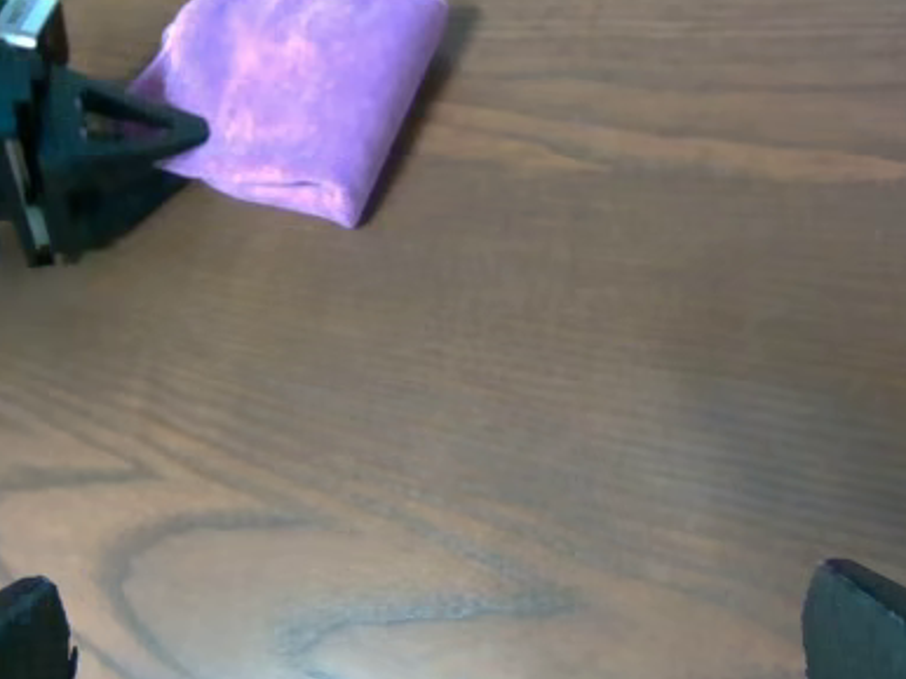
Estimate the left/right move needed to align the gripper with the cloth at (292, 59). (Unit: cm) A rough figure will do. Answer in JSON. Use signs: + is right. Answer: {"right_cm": -7}
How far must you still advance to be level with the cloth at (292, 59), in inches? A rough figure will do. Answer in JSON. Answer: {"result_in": 14}
